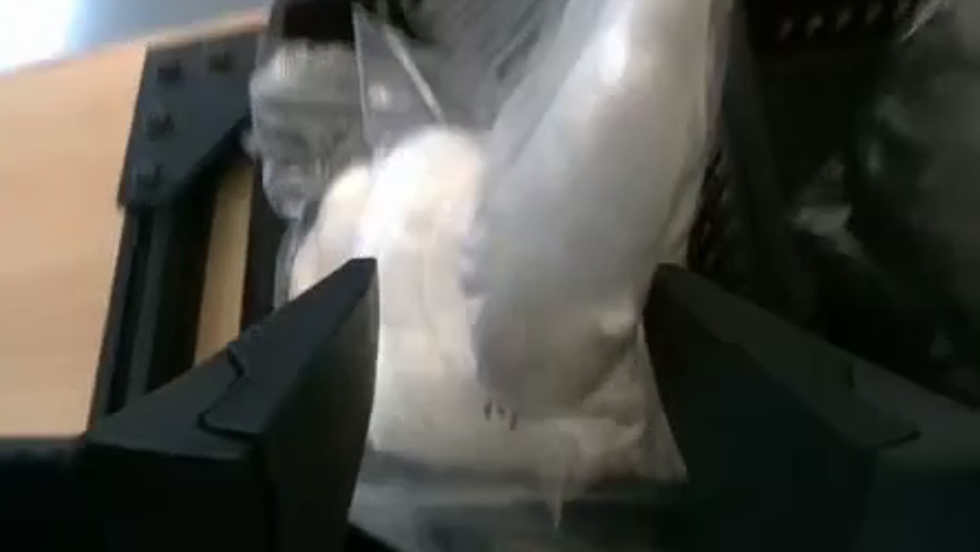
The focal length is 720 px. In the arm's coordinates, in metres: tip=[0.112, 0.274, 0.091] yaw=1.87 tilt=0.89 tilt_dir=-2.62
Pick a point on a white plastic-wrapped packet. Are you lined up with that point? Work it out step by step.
White plastic-wrapped packet: at (550, 252)
Where the gripper would land if it went straight down: (510, 306)
Gap right in the image ≈ 0.008 m
Gap up in the image ≈ 0.005 m
Image right, in the arm's axes = (cos(yaw), sin(yaw)) = (cos(1.87), sin(1.87)) = (-0.295, 0.956)
Image up, in the arm's axes = (-sin(yaw), cos(yaw)) = (-0.956, -0.295)
Move = gap right · image right + gap up · image up = 0.008 · (-0.295, 0.956) + 0.005 · (-0.956, -0.295) = (-0.007, 0.006) m
Target = tip + move = (0.112, 0.274) + (-0.007, 0.006) = (0.105, 0.280) m
Length of the move = √((-0.007)² + 0.006²) = 0.009 m
Lined up (within 0.02 m)? 0.009 < 0.02, so yes
